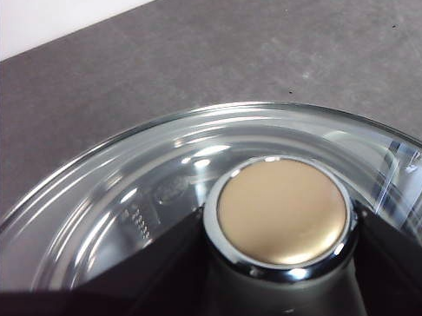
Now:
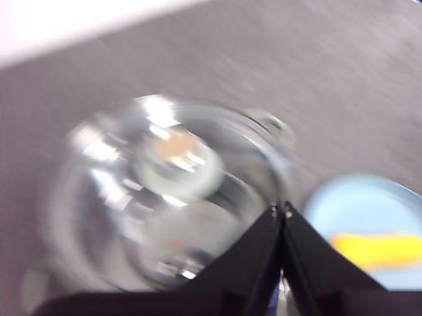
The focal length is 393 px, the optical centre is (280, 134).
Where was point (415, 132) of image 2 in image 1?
out of view
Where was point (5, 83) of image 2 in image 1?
[0, 84]
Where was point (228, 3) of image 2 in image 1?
out of view
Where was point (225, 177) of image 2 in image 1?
hidden
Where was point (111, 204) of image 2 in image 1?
hidden
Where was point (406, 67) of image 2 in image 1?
out of view
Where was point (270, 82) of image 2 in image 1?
[332, 69]
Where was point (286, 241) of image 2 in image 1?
on the gripper
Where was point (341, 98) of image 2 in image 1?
out of view
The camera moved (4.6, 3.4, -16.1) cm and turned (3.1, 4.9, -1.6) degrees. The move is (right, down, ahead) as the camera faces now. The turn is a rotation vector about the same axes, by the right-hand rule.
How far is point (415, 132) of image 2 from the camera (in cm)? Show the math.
Same point in image 1: out of view, so can't triangulate
Depth ≈ 68.3 cm
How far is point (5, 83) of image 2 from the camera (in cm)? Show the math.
Same point in image 1: (0, 84)
Lens distortion: small
Without the rotation = (0, 84) rotated by (-3.1, -4.9, 1.6) degrees = (-51, 94)
Parallax in x = -51 − 5 = -56 px
Pixels from centre = -51 − 280 = -331 px
Depth = (focal length × move right − pixels from centre × move ahead) / parallax = (393 × 4.6 − (-331) × (-16.1)) / (-56) = (1807.8 − 5329.1) / (-56) = -3521.3 / (-56) = 62.9 cm
